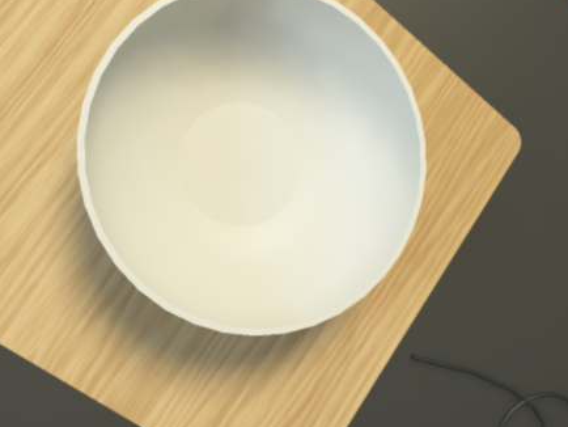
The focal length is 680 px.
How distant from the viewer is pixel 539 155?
1.416 feet

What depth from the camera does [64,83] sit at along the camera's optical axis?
1.151ft

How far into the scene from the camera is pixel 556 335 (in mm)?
436

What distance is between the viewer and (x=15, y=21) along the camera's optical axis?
1.130 feet

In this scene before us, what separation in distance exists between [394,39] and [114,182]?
0.607 feet

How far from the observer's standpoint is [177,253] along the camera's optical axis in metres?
0.35

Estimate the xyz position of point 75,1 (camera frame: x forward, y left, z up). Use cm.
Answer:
(35.2, 10.5, 10.7)

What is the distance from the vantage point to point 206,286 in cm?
34.7

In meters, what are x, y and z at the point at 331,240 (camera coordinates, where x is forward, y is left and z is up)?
(0.371, -0.026, -0.015)

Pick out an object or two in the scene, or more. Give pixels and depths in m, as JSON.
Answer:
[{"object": "bowl", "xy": [251, 155], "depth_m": 0.374}]

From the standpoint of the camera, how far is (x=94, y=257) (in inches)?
13.96

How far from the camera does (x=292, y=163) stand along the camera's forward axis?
14.97 inches
